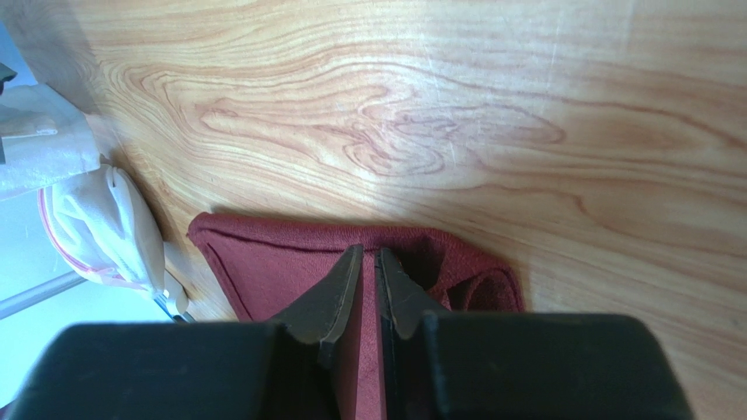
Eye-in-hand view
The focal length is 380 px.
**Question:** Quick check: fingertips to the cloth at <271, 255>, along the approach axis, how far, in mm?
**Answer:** Still 49 mm.

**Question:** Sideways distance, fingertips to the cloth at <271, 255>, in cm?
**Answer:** Should be 6.2 cm left.

